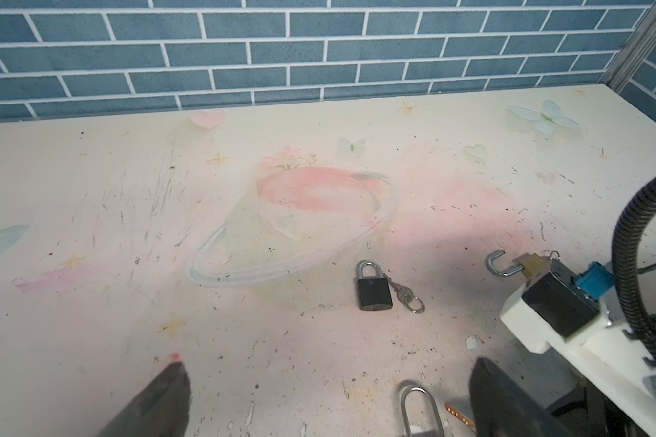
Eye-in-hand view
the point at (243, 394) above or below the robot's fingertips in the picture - below
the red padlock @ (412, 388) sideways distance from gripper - 8 centimeters right
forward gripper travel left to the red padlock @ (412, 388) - 12 centimeters
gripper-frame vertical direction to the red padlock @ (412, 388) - down
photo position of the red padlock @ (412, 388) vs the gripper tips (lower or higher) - lower
